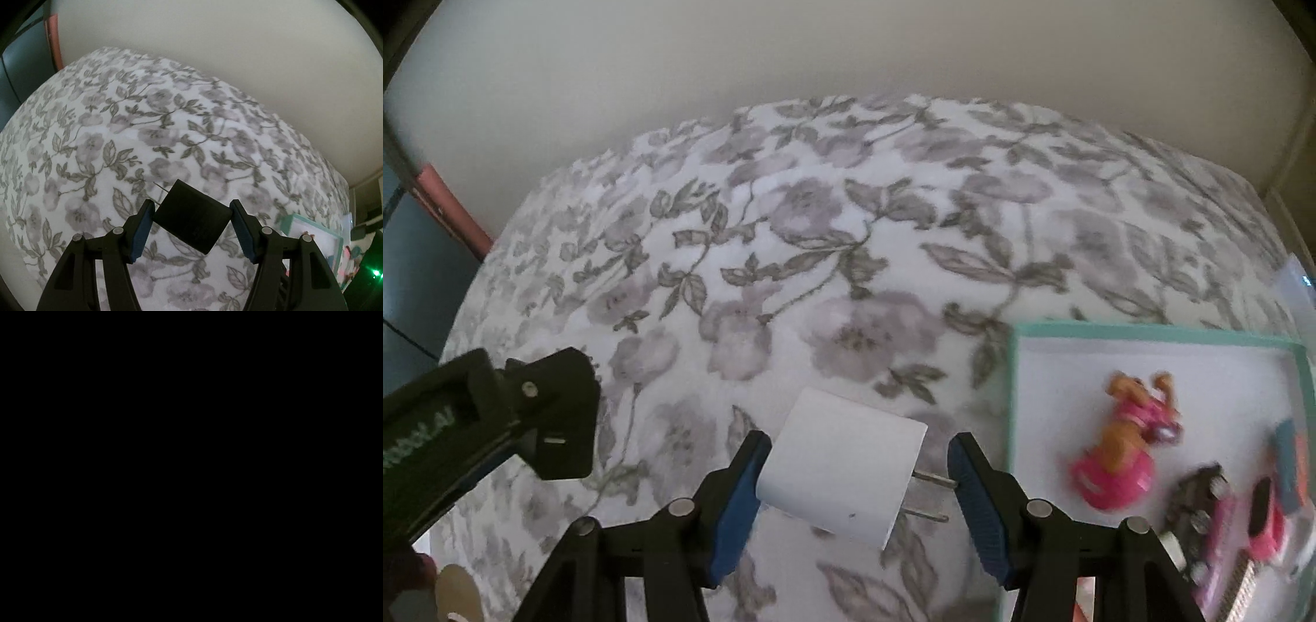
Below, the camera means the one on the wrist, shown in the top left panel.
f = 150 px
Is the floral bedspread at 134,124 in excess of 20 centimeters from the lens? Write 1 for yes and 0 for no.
1
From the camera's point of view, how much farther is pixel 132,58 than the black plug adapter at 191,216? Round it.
29 centimeters
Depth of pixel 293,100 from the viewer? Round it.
35 centimeters
